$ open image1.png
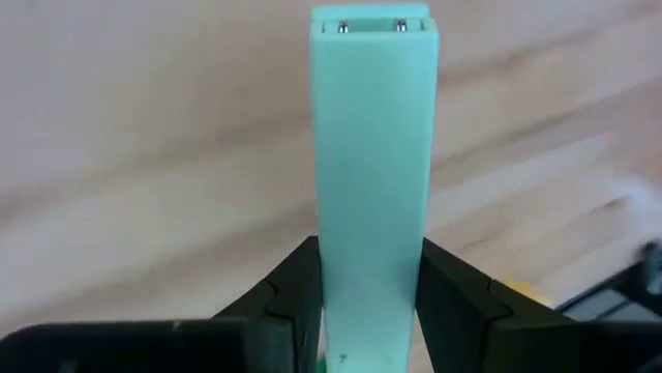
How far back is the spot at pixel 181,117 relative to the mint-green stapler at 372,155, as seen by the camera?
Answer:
2.4 inches.
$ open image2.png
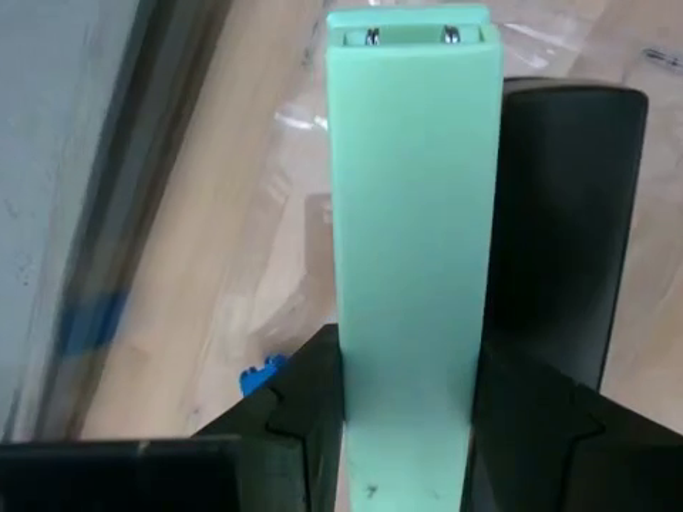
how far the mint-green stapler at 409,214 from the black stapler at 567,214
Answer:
1.8 inches.
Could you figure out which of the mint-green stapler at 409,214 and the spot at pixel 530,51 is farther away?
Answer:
The spot at pixel 530,51.
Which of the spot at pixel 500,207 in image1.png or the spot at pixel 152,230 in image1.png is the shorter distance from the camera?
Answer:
The spot at pixel 152,230 in image1.png.
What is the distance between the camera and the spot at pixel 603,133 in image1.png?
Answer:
9.4 inches.
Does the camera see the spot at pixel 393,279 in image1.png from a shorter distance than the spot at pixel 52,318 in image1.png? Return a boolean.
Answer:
True
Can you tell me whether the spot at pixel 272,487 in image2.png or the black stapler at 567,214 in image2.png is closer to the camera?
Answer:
The spot at pixel 272,487 in image2.png.
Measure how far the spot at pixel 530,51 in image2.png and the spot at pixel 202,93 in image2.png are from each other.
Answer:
4.5 inches.
